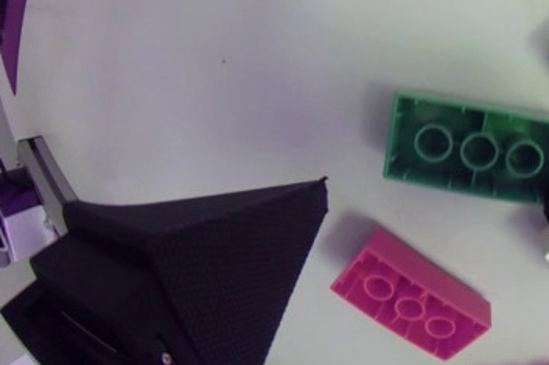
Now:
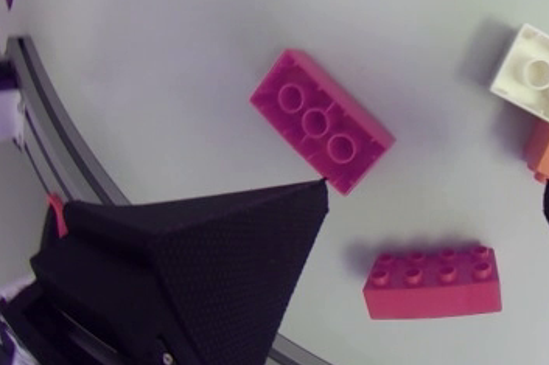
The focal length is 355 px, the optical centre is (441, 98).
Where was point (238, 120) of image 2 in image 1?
[311, 281]
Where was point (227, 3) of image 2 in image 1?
[272, 164]
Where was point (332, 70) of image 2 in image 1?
[414, 243]
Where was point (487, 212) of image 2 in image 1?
out of view
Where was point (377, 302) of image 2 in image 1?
out of view
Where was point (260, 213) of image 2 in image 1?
on the gripper
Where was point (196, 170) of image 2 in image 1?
hidden
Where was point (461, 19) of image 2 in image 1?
out of view
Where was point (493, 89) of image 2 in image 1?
out of view
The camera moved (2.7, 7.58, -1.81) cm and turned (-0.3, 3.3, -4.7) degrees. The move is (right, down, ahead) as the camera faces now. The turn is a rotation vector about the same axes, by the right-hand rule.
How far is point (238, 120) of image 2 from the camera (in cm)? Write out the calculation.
Match in image 1: (311, 281)
Lens distortion: too large to triangulate
Estimated depth: about 17.1 cm
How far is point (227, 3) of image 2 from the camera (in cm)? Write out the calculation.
Match in image 1: (272, 164)
Lens distortion: too large to triangulate
Estimated depth: about 16.6 cm
